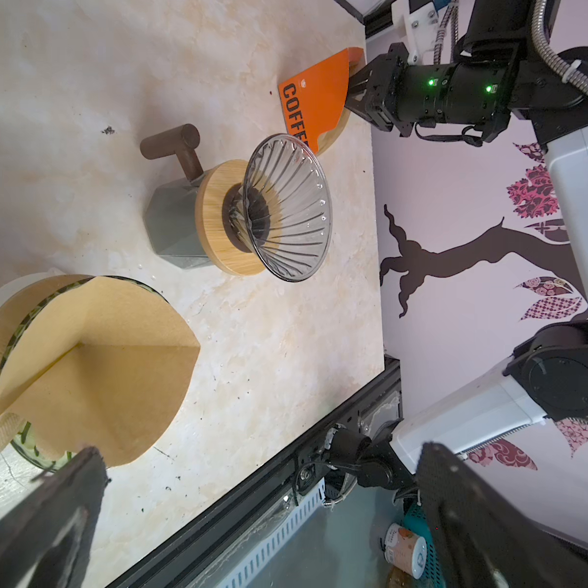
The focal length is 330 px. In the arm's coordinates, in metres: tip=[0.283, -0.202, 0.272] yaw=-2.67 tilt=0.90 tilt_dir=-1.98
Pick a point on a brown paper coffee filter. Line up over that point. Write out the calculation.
Brown paper coffee filter: at (110, 371)
Spot straight below the gripper: (82, 380)
Error right in the picture ≈ 0.017 m
Error up in the picture ≈ 0.003 m
Picture right, in the arm's axes = (cos(yaw), sin(yaw)) = (cos(-2.67), sin(-2.67)) = (-0.891, -0.454)
Picture up, in the arm's axes = (-sin(yaw), cos(yaw)) = (0.454, -0.891)
Move = error right × picture right + error up × picture up = 0.017 × (-0.891, -0.454) + 0.003 × (0.454, -0.891) = (-0.014, -0.010) m
New position = tip + move = (0.283, -0.202) + (-0.014, -0.010) = (0.269, -0.212) m
Length of the move = √((-0.014)² + (-0.010)²) = 0.017 m
Lined up before moving (within 0.02 m)? 0.017 < 0.02, so yes
